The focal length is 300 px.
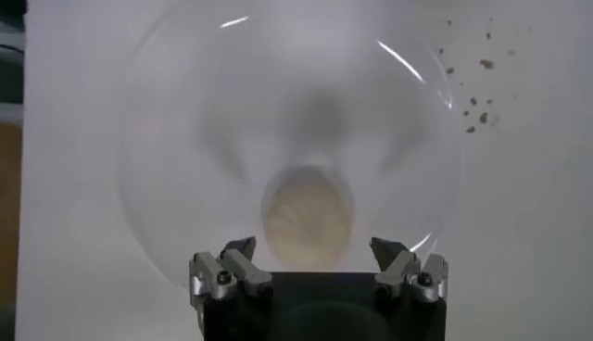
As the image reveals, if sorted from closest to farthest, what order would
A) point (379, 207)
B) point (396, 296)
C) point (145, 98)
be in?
point (396, 296) → point (145, 98) → point (379, 207)

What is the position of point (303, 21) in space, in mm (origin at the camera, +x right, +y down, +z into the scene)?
(3, -138, 279)

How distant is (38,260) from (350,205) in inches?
11.58

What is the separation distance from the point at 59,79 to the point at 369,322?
325 millimetres

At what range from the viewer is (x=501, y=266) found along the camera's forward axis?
1.040 ft

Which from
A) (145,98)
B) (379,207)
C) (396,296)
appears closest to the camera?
(396,296)

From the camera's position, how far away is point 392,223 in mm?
296

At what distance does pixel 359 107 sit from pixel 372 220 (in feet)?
0.364

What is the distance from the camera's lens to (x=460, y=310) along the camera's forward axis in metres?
0.313

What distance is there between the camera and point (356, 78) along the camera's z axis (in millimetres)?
293

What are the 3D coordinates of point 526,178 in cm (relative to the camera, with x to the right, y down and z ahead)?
(23.9, 0.7, 31.7)

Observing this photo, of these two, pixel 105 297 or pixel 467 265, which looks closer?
pixel 105 297

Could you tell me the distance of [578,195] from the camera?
0.324 m

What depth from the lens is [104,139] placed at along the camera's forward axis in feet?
0.914

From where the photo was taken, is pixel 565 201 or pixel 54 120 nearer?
pixel 54 120

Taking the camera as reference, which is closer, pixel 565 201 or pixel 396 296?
pixel 396 296

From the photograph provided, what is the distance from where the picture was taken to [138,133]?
0.888 feet

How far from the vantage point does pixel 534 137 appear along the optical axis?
317 millimetres

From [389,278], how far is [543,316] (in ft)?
0.971

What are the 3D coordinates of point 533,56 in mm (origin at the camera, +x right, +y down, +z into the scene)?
(244, -120, 314)

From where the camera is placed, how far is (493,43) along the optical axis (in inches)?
12.21

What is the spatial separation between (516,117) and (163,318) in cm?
40.8

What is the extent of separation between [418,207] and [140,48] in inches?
11.96
